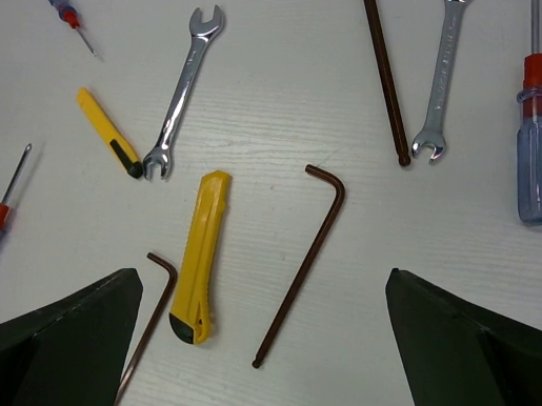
How far into the scene is the surface at (427, 70), counting from the camera?
=> 28.2 centimetres
How far into the scene is the surface at (418, 195), counting from the camera?
=> 27.1 centimetres
How far into the scene is the surface at (469, 402), counting from the camera?
=> 8.6 centimetres
How far into the scene is the surface at (374, 245), counting from the camera?
=> 27.4 centimetres
How far into the scene is the surface at (513, 288), counting from the camera?
=> 24.6 centimetres
How far into the scene is the surface at (374, 304), counting from the camera?
=> 26.8 centimetres
Find the distance between the surface at (508, 175) and the camera.
=> 25.8 centimetres
